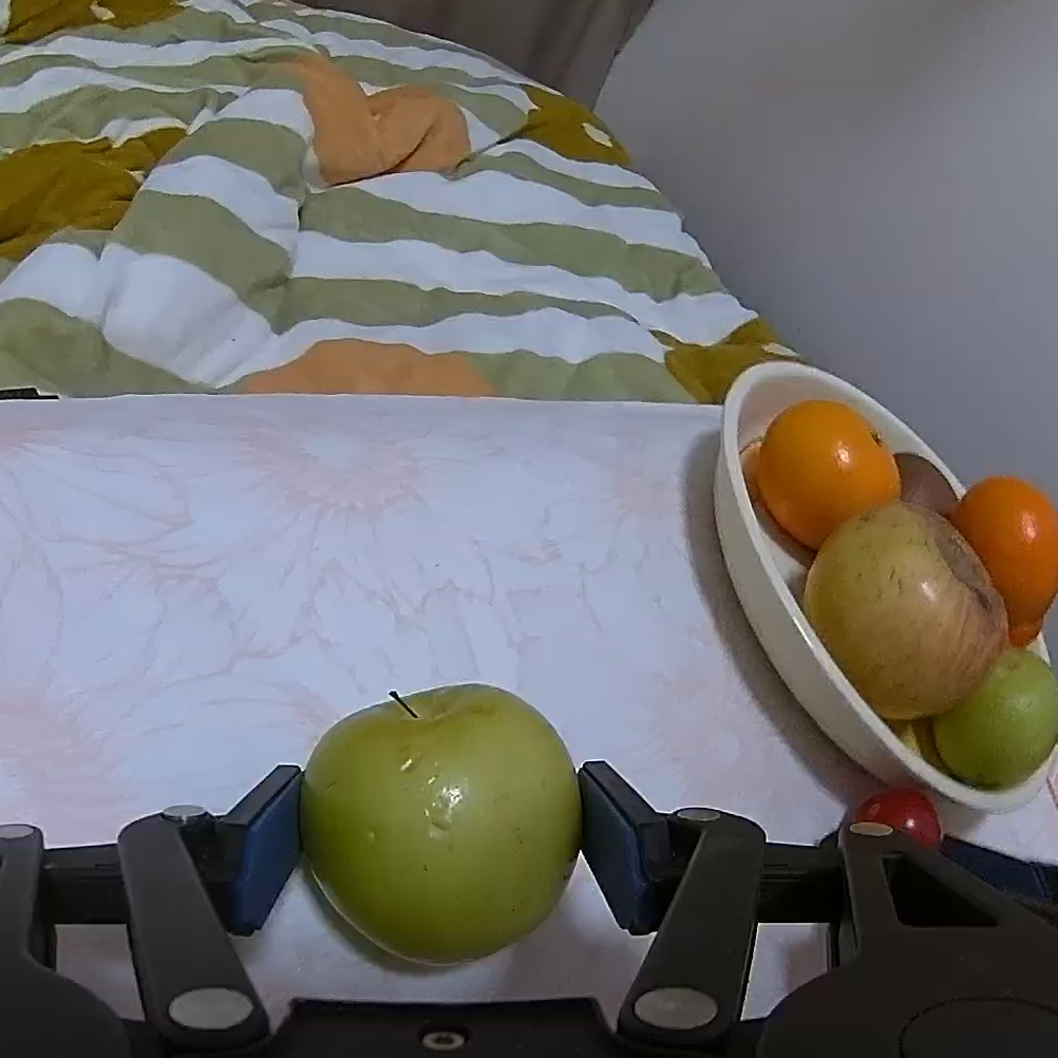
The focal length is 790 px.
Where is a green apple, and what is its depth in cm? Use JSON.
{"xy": [439, 819], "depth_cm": 12.4}
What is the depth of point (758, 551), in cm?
22.2
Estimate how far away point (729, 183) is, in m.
0.94
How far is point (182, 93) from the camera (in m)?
0.60
